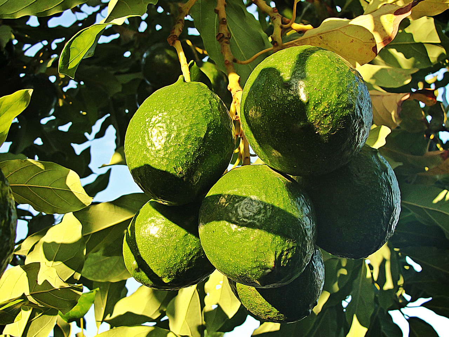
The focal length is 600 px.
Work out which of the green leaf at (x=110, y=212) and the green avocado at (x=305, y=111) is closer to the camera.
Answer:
The green avocado
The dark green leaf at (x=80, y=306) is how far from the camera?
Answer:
47.4 centimeters
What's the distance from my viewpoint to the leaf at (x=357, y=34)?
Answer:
46.0 centimeters
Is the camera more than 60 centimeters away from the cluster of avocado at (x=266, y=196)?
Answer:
No
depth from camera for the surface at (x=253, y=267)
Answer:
38.8 centimeters
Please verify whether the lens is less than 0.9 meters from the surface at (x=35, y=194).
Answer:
Yes
